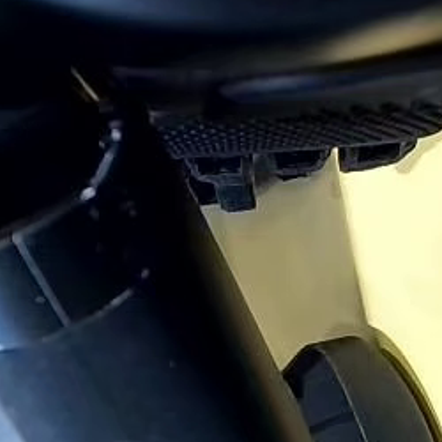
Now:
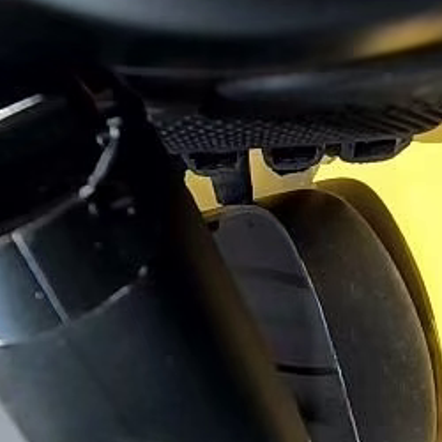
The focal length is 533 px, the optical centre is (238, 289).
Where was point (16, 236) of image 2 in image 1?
on the gripper
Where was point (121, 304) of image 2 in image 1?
on the gripper
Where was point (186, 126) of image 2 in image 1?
on the gripper
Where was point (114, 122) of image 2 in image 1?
on the gripper
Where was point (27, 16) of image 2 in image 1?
on the gripper
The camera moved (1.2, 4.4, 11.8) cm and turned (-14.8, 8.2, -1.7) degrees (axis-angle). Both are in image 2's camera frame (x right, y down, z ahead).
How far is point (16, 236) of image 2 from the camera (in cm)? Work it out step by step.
Match in image 1: it moves with the camera, so can't triangulate
Depth ≈ 4.8 cm
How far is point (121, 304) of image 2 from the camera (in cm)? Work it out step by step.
Match in image 1: it moves with the camera, so can't triangulate
Depth ≈ 5.2 cm
